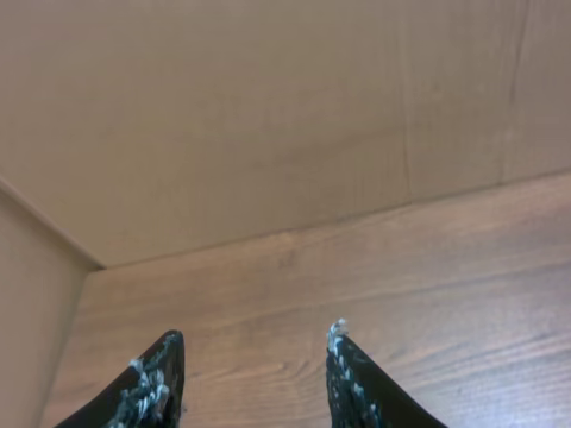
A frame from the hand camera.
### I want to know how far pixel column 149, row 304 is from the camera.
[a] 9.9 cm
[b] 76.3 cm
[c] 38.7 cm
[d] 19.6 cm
b

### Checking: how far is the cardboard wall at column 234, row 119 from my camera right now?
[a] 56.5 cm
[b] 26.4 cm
a

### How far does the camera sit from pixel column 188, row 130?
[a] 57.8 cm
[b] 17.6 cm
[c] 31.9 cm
a

